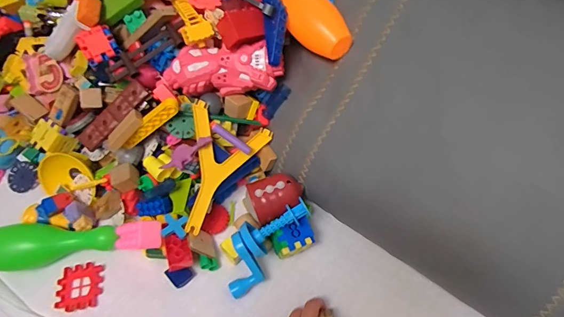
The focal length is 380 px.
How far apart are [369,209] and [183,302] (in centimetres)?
28.2

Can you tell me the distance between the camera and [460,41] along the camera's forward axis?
1.524ft

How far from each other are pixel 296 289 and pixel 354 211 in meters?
0.137

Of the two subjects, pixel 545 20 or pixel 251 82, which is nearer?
pixel 545 20

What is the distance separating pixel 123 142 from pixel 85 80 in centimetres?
14.0

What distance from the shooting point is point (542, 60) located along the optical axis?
43.0 cm

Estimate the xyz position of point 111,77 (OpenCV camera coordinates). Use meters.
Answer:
(-0.253, -0.120, 0.565)

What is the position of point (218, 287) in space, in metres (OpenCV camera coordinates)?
(-0.088, 0.181, 0.530)

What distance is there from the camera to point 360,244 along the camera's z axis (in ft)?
1.857

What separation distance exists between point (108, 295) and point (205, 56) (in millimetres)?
362

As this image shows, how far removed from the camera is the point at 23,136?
622 mm

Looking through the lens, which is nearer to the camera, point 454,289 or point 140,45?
point 454,289

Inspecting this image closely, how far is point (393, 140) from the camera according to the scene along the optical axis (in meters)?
0.489

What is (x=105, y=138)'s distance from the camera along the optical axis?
0.564 m

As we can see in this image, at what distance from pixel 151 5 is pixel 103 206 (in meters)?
0.310

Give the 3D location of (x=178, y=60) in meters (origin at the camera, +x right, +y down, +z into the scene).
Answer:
(-0.150, -0.142, 0.554)

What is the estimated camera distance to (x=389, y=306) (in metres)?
0.519

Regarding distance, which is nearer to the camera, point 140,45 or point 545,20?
point 545,20

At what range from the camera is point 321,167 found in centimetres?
52.8

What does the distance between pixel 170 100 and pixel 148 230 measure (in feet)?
0.587

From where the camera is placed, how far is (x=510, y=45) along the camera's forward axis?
1.455ft
